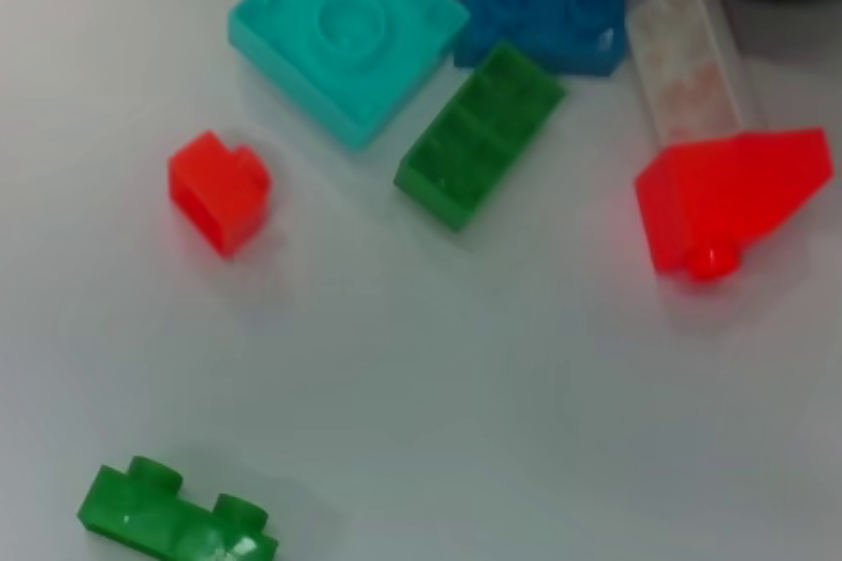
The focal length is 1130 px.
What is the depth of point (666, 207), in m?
0.209
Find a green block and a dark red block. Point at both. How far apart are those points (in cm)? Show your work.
Green block: pixel (494, 115), depth ≈ 20.9 cm
Dark red block: pixel (218, 182), depth ≈ 19.6 cm
Difference across the image ≈ 5.1 cm
Depth difference = 20.9 − 19.6 = 1.3 cm
Total distance = √(difference across the image² + depth difference²) = √(5.1² + 1.3²) = 5.3 cm
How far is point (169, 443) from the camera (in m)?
0.198
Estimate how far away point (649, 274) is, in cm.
21.8
